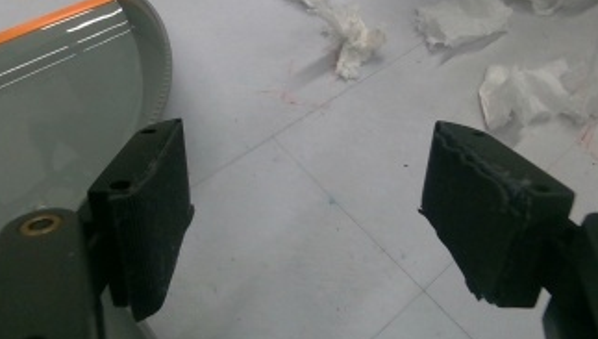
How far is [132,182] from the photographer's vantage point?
77 mm

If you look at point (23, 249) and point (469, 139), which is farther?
point (469, 139)

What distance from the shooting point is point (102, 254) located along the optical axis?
0.251 ft

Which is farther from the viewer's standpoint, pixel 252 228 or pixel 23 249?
pixel 252 228

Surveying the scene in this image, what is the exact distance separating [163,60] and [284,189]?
79 mm

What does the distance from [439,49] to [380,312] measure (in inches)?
6.00

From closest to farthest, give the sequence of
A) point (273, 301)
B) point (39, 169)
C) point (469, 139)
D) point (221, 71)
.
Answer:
point (469, 139) < point (273, 301) < point (39, 169) < point (221, 71)

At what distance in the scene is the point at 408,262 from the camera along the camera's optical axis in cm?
16.0

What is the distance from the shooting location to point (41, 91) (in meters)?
0.19

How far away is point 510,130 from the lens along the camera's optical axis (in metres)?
0.20

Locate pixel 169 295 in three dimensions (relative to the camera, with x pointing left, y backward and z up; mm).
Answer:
(49, -147, -47)

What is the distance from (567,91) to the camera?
0.651 feet

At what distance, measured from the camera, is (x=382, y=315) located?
148mm

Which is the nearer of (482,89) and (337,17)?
(482,89)

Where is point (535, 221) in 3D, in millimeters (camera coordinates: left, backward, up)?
(-45, -77, -10)

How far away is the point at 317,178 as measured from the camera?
17.9 centimetres

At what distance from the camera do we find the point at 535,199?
7.6 centimetres

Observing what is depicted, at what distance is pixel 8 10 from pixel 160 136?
0.20m

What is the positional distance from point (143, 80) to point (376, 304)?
6.02 inches

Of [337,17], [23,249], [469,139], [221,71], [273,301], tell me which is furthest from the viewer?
[337,17]

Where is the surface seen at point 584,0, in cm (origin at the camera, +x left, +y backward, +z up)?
(-17.7, -26.0, 10.4)

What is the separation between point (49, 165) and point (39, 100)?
0.04 metres

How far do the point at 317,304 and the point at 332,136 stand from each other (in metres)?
0.08
